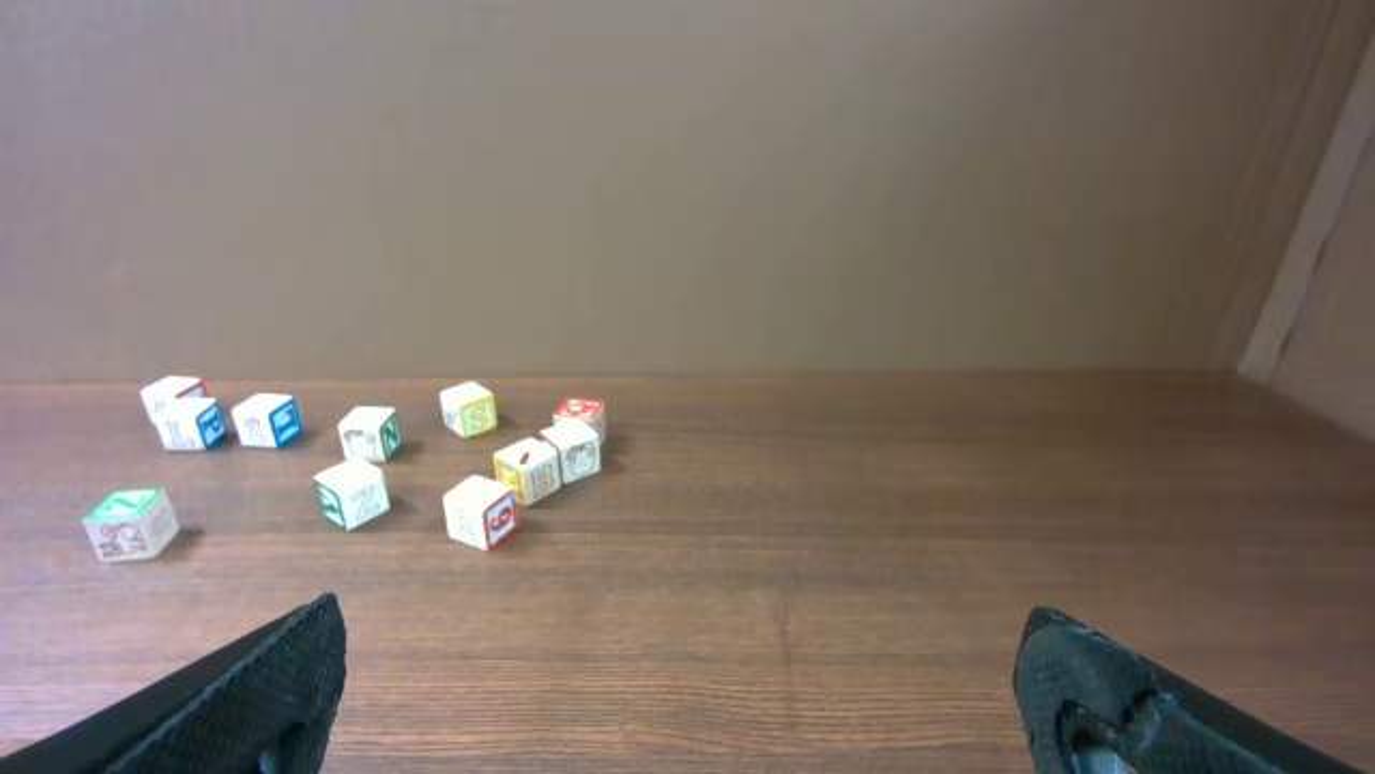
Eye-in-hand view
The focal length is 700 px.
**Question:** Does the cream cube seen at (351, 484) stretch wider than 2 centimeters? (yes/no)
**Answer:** yes

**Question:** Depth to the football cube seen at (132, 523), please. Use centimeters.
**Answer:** 39.3

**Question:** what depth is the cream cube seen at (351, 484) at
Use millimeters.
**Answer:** 425

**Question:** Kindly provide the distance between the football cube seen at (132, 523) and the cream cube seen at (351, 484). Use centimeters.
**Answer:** 11.7

